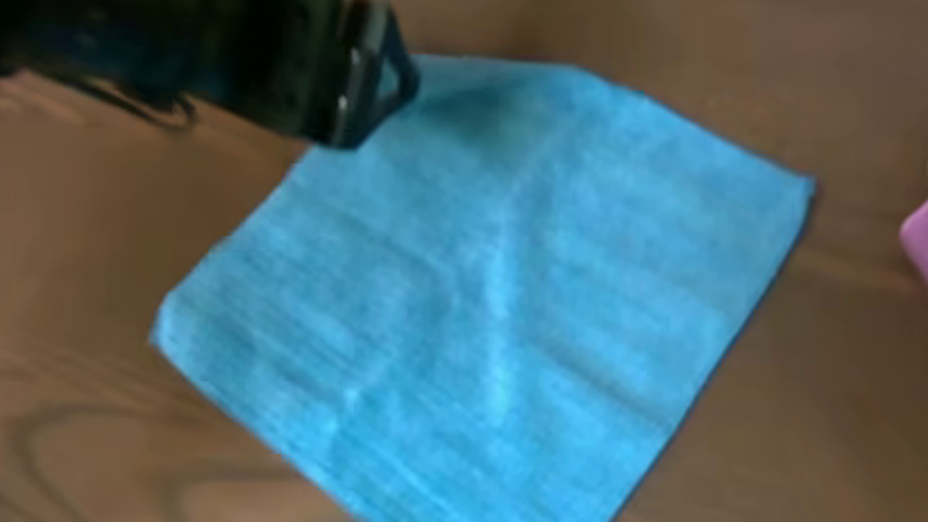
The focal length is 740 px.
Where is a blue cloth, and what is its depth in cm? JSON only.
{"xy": [457, 323], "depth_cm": 42.7}
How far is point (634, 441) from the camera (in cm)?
38.9
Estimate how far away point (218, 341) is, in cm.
44.7
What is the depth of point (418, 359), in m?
0.42
